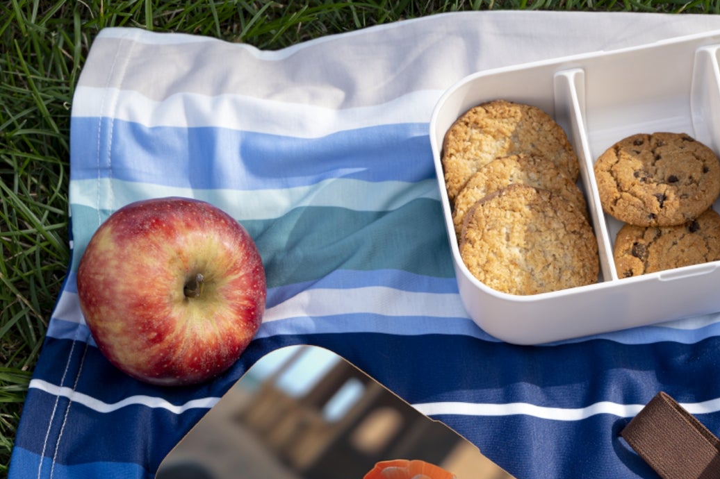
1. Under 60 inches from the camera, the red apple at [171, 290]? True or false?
true
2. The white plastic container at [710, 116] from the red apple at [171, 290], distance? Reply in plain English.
Somewhere around 9.4 inches.
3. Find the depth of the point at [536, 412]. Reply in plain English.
It's roughly 25.5 inches from the lens.
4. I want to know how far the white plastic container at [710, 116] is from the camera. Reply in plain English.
That's 25.9 inches.
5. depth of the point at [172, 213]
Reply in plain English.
The point at [172, 213] sits about 24.8 inches away.
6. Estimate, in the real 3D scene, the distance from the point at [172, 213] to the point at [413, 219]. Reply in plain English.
Estimated: 4.1 inches.
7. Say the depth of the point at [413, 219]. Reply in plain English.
It's roughly 26.4 inches from the lens.
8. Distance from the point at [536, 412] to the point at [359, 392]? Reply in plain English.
roughly 2.9 inches
